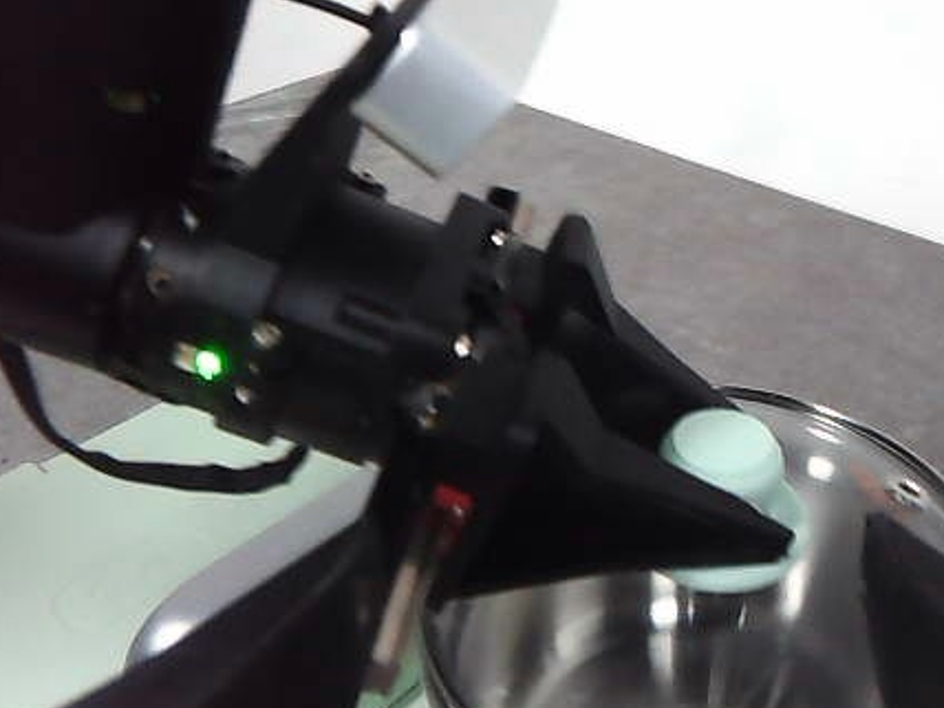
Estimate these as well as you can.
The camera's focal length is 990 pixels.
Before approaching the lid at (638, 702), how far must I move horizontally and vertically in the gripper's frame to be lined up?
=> 0.5 centimetres to the right, 14.3 centimetres down
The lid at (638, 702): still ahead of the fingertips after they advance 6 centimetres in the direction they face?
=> Yes
